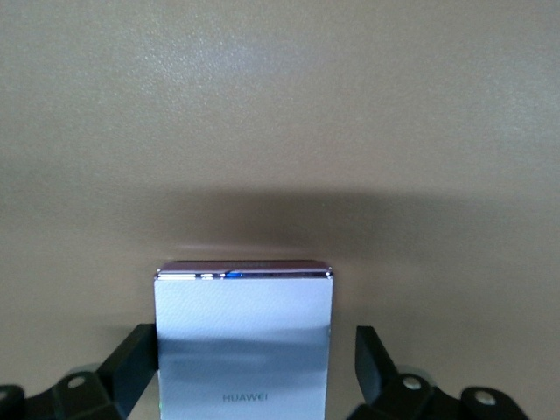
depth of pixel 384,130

0.145 m

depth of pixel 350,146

0.145 m

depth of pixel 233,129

0.141 m

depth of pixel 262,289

0.136 m

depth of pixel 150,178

0.143 m

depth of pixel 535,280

0.163 m

